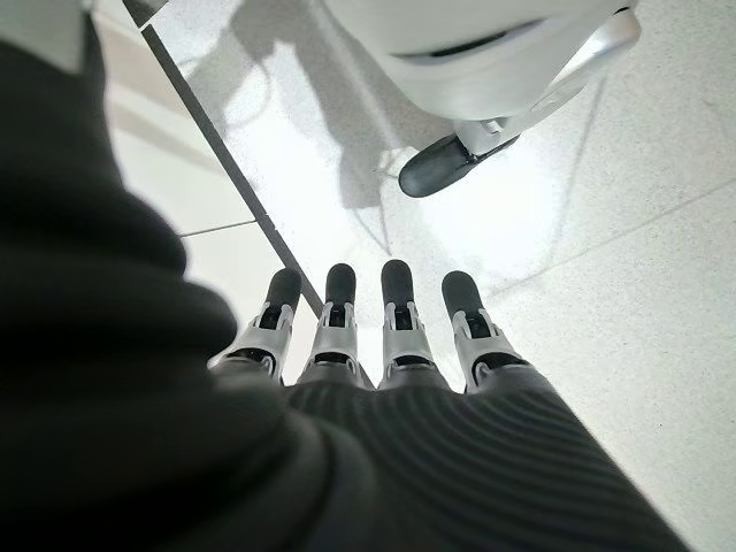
the surface at [534, 179] camera depth ... 47 centimeters
true distance the surface at [607, 110] to the surface at [367, 260] ... 37 centimeters
depth of the surface at [673, 292] ... 45 centimeters
depth at the surface at [607, 110] ... 43 centimeters
direct distance the surface at [345, 90]–the surface at [534, 179] ... 30 centimeters
Euclidean the surface at [170, 73]–the surface at [698, 222] ... 75 centimeters
